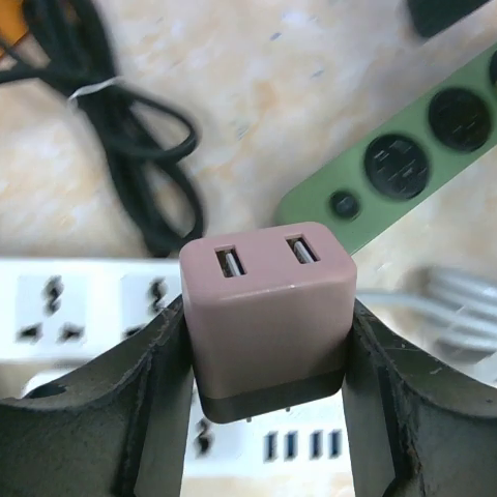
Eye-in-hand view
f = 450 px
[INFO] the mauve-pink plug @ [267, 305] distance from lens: 0.099 meters
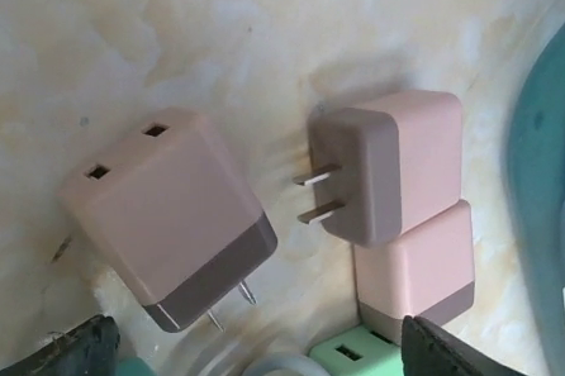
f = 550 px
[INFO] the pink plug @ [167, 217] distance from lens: 0.132 meters
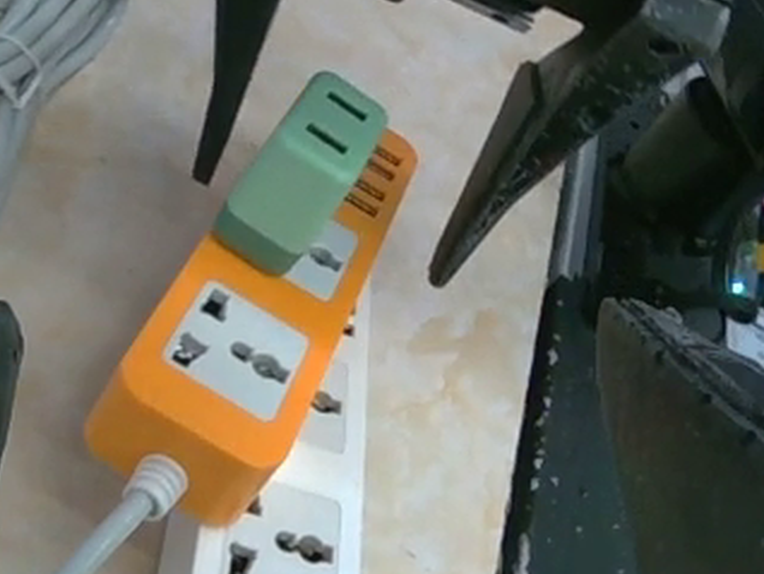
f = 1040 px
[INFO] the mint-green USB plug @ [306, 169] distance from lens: 0.276 meters
